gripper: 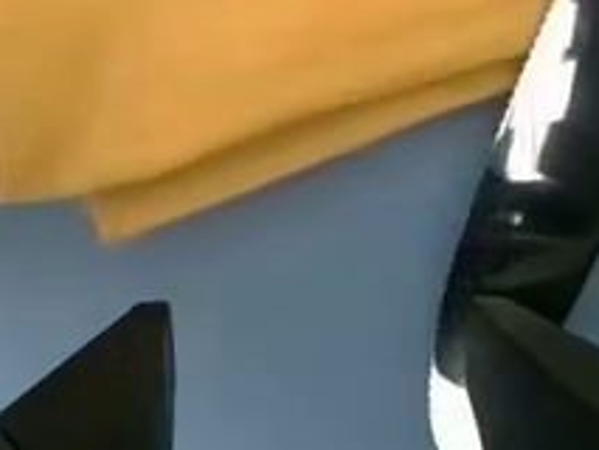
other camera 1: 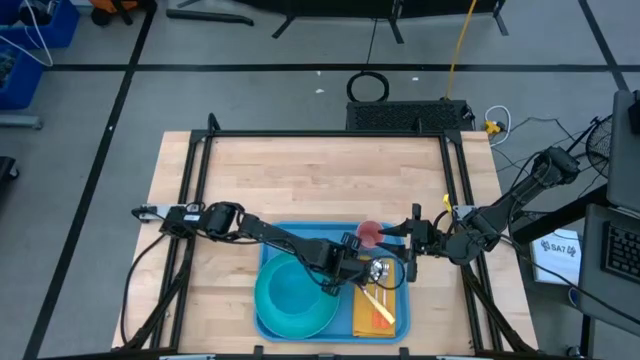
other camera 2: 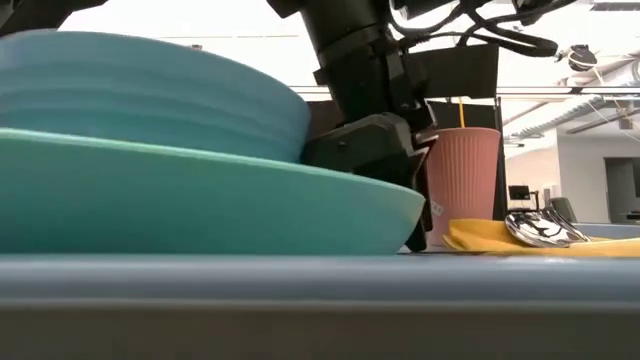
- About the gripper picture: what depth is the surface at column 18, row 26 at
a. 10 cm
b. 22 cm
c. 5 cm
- a
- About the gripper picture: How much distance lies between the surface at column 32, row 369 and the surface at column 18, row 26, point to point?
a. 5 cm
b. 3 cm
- a
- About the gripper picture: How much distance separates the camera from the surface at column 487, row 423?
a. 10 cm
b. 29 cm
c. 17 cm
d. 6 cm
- a
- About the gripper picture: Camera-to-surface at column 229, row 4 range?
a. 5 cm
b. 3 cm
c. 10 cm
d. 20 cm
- c
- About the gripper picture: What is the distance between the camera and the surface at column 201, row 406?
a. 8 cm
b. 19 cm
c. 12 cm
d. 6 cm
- c
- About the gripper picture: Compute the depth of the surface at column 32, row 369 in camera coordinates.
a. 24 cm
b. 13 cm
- b
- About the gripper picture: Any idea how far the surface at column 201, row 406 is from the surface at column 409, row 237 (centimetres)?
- 4 cm
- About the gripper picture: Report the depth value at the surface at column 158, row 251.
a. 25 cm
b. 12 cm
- b
